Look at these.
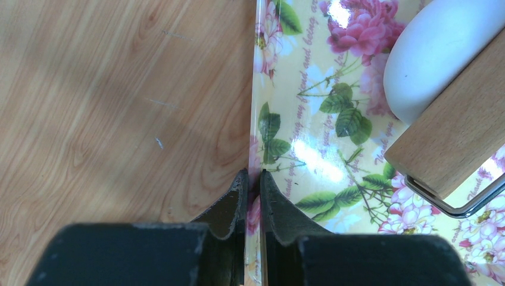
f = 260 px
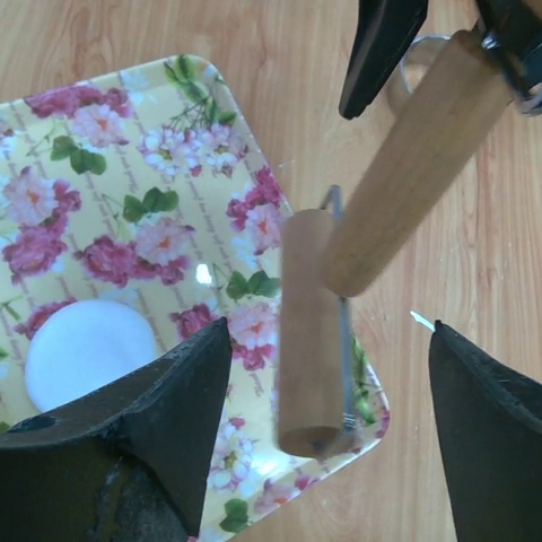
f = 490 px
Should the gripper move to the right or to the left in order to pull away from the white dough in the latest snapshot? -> right
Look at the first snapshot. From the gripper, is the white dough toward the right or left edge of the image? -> right
